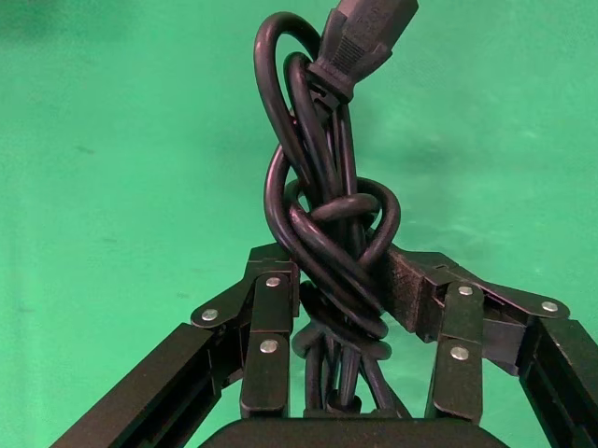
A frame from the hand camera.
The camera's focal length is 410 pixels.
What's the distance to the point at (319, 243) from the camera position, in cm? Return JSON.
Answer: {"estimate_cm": 13.4}
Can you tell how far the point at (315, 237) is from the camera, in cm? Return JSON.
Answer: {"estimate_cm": 13.4}
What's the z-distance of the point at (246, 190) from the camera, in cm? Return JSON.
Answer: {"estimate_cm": 21.3}
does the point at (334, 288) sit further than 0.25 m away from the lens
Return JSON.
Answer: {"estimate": false}
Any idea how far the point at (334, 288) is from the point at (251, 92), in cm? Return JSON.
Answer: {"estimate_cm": 11.5}
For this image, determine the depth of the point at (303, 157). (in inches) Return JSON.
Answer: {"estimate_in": 5.4}
